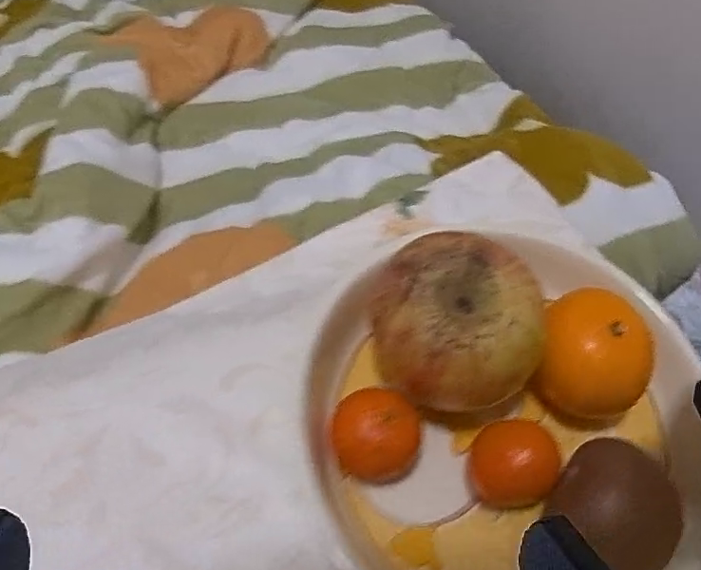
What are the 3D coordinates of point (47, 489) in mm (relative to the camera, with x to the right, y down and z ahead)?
(-124, 83, 207)

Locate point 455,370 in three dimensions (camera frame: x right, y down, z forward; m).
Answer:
(0.038, 0.030, 0.207)

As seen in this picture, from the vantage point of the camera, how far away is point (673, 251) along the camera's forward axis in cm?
50.7

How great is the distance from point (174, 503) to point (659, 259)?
1.569 feet

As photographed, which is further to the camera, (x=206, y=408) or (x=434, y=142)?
(x=434, y=142)

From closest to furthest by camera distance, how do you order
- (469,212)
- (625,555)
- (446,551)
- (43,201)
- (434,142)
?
(625,555) → (446,551) → (469,212) → (43,201) → (434,142)

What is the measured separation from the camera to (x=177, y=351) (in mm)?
260

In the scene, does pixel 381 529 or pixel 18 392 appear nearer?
pixel 381 529

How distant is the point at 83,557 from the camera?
0.19m

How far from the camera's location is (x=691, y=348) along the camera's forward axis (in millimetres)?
251

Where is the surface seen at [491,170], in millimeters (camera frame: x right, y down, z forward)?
(86, -70, 346)

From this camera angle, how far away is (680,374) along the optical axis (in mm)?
250

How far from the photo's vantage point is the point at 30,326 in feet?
1.35

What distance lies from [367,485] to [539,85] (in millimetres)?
874

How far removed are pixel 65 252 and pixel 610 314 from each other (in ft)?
1.34

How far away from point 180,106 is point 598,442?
627 mm

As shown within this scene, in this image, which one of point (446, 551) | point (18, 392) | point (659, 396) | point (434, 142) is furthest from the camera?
point (434, 142)

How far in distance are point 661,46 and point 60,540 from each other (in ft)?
2.77

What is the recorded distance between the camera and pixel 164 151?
2.092 ft

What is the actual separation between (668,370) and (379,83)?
56.6cm

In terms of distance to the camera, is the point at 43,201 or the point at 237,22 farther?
the point at 237,22

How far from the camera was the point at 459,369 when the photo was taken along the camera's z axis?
20.6cm

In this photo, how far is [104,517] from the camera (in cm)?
20.5
